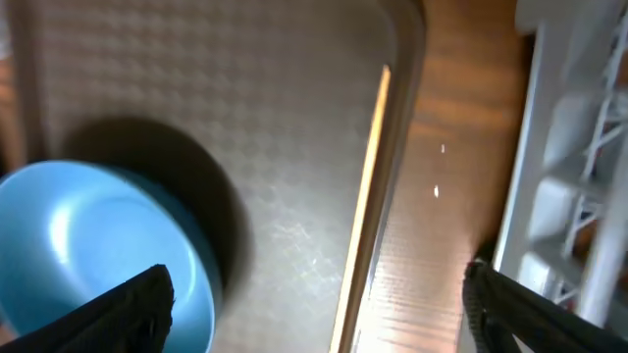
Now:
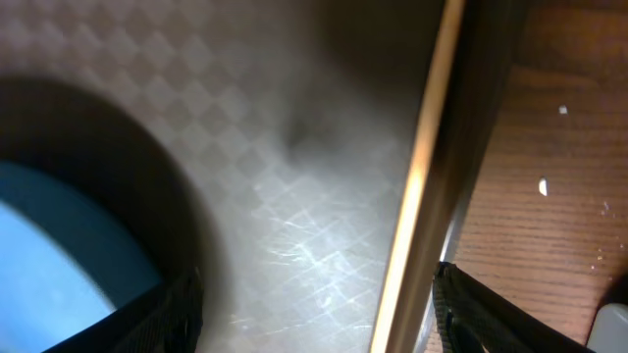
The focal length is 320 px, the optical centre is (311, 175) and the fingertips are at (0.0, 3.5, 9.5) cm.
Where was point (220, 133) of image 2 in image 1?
[253, 157]
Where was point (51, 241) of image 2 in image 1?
[160, 212]
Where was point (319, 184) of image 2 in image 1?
[310, 188]
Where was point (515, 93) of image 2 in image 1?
[414, 138]
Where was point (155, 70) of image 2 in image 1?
[216, 119]
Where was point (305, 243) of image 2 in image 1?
[302, 223]
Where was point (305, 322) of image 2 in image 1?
[299, 276]
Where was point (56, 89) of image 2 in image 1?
[154, 126]
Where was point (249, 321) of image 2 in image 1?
[264, 275]
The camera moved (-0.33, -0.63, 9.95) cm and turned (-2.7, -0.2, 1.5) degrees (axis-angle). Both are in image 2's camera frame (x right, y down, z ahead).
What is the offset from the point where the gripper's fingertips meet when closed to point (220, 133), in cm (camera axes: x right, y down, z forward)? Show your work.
Same point in image 1: (253, 157)
Lens distortion: small
Without the rotation = (253, 157) rotated by (2.7, 0.2, -1.5) degrees = (253, 143)
Shift in x = 253 - 220 = 33 px
Pixels from centre = 253 - 311 = -58 px
Depth = (focal length * move right - pixels from centre * move ahead) / shift = (320 * (-0.33) - (-58) * 9.95) / 33 = (-105.6 - (-577.1)) / 33 = 471.5 / 33 = 14.3 cm
Right of the camera = (x - centre x) * depth / focal length = (220 - 311) * 14.3 / 320 = -4.1 cm
Down from the camera = (y - centre y) * depth / focal length = (133 - 175) * 14.3 / 320 = -1.9 cm
From the fingertips = (right, down, depth) - fingertips = (-4.1, -1.9, 14.3) - (0.0, 3.5, 9.5) = (-4.1, -5.4, 4.8) cm
Between the fingers? no
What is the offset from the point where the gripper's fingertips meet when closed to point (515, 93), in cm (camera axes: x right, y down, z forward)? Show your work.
Same point in image 1: (414, 138)
Lens distortion: small
Without the rotation = (414, 138) rotated by (2.7, 0.2, -1.5) degrees = (415, 120)
Shift in x = 415 - 515 = -100 px
Pixels from centre = 415 - 311 = 104 px
Depth = (focal length * move right - pixels from centre * move ahead) / shift = (320 * (-0.33) - 104 * 9.95) / (-100) = (-105.6 - 1034.8) / (-100) = -1140.4 / (-100) = 11.4 cm
Right of the camera = (x - centre x) * depth / focal length = (515 - 311) * 11.4 / 320 = 7.3 cm
Down from the camera = (y - centre y) * depth / focal length = (93 - 175) * 11.4 / 320 = -2.9 cm
From the fingertips = (right, down, depth) - fingertips = (7.3, -2.9, 11.4) - (0.0, 3.5, 9.5) = (7.3, -6.4, 1.9) cm
Between the fingers? no
